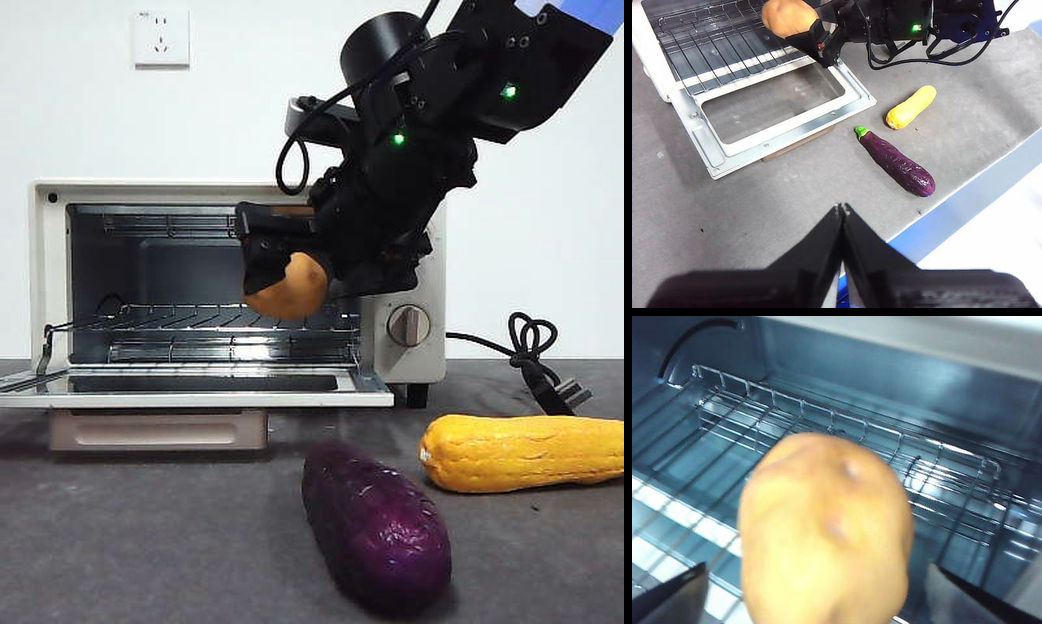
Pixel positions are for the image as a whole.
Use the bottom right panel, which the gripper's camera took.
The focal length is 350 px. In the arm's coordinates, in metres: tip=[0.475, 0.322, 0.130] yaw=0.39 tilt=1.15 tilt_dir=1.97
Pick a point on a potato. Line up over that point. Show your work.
Potato: at (827, 545)
Spot straight below the gripper: (818, 570)
Gap right in the picture ~ 0.002 m
Gap up in the picture ~ -0.007 m (as if seen from straight overhead; perspective puts the point's pixel above the landing spot)
Picture right, in the arm's axes = (cos(yaw), sin(yaw)) = (cos(0.39), sin(0.39)) = (0.925, 0.380)
Picture up, in the arm's axes = (-sin(yaw), cos(yaw)) = (-0.380, 0.925)
Move = gap right * picture right + gap up * picture up = 0.002 * (0.925, 0.380) + (-0.007) * (-0.380, 0.925) = (0.005, -0.006) m
Target = tip + move = (0.475, 0.322) + (0.005, -0.006) = (0.480, 0.316) m
Distance to move = sqrt(0.005**2 + (-0.006)**2) = 0.008 m
Lined up before moving (within 0.02 m)? 0.008 < 0.02, so yes
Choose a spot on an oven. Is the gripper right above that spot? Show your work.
Oven: at (890, 371)
Spot straight below the gripper: (818, 570)
Gap right in the picture ~ 0.060 m
Gap up in the picture ~ 0.219 m
Picture right, in the arm's axes = (cos(yaw), sin(yaw)) = (cos(0.39), sin(0.39)) = (0.925, 0.380)
Picture up, in the arm's axes = (-sin(yaw), cos(yaw)) = (-0.380, 0.925)
Move = gap right * picture right + gap up * picture up = 0.060 * (0.925, 0.380) + 0.219 * (-0.380, 0.925) = (-0.028, 0.225) m
Target = tip + move = (0.475, 0.322) + (-0.028, 0.225) = (0.447, 0.547) m
Distance to move = sqrt((-0.028)**2 + 0.225**2) = 0.227 m
Lined up (within 0.02 m)? 0.227 >= 0.02, so no
